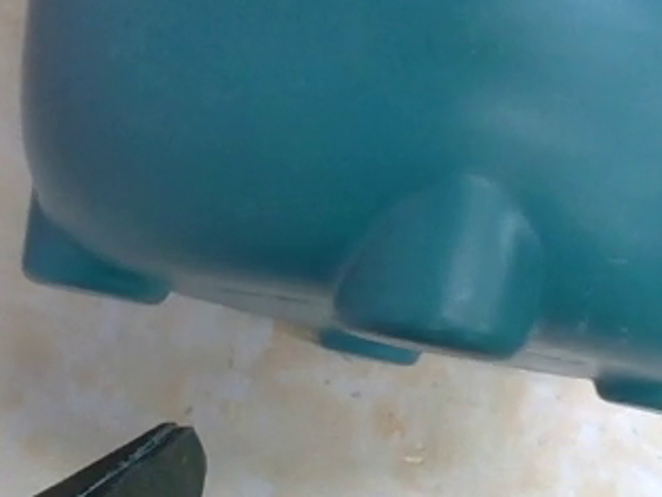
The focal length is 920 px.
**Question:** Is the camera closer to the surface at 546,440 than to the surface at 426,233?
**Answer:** no

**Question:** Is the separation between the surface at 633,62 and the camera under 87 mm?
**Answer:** no

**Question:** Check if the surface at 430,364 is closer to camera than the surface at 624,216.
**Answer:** no

